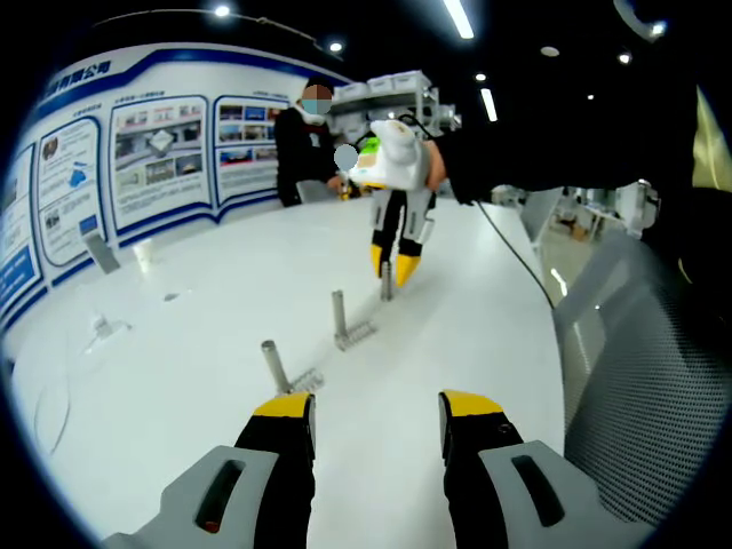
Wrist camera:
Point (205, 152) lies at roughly 59.2 in from the camera.
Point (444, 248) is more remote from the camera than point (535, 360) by 13.2 in.
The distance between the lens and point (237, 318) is 11.6 in.
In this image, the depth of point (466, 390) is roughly 7.6 in.
